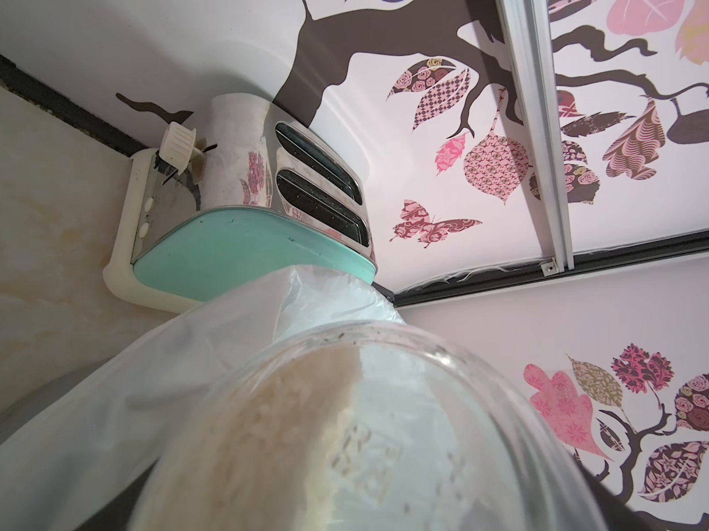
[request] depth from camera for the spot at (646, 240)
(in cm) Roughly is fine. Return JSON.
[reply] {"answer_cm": 60}
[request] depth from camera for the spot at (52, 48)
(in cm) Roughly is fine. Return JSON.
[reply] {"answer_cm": 29}
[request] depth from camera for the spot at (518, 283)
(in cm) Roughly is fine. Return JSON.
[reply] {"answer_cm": 73}
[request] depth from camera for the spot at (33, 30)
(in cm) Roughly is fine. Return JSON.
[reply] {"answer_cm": 27}
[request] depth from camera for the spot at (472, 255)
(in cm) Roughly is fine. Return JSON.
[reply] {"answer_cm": 72}
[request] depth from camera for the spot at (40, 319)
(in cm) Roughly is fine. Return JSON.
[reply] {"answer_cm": 26}
